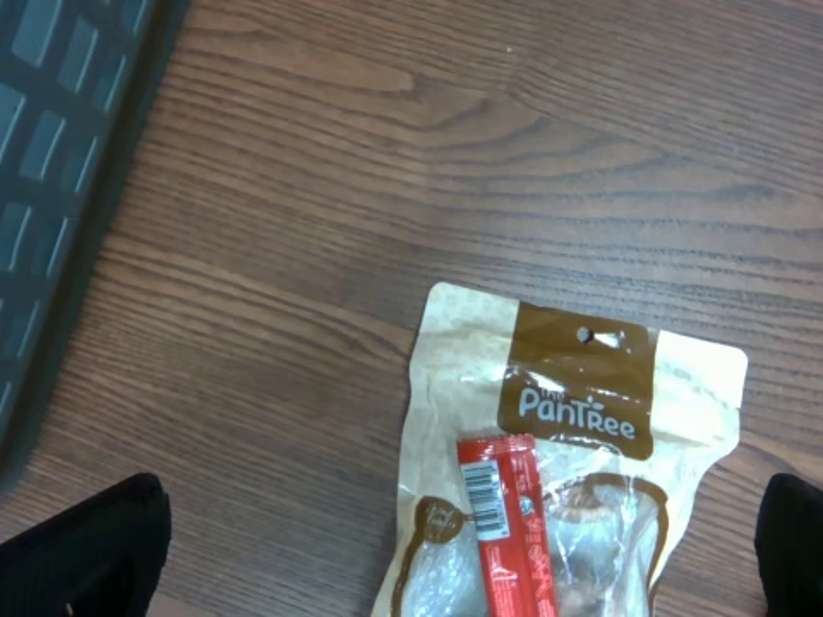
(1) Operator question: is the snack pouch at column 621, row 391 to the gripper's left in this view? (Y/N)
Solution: N.
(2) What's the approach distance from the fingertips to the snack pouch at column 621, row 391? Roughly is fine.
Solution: 6in.
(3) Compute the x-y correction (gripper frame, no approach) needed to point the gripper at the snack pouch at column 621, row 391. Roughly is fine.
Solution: Right by 3in, then down by 3in.
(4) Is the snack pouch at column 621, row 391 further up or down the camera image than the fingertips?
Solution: Up.
